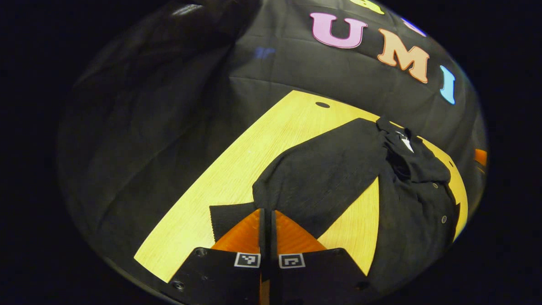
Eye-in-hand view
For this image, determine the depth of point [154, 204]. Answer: ~38.6 cm
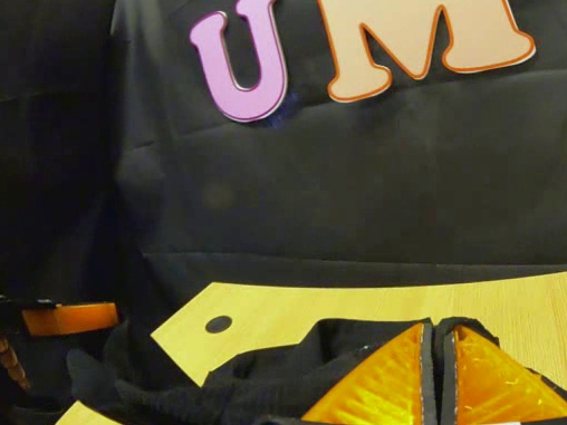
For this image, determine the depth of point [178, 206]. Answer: ~105.8 cm
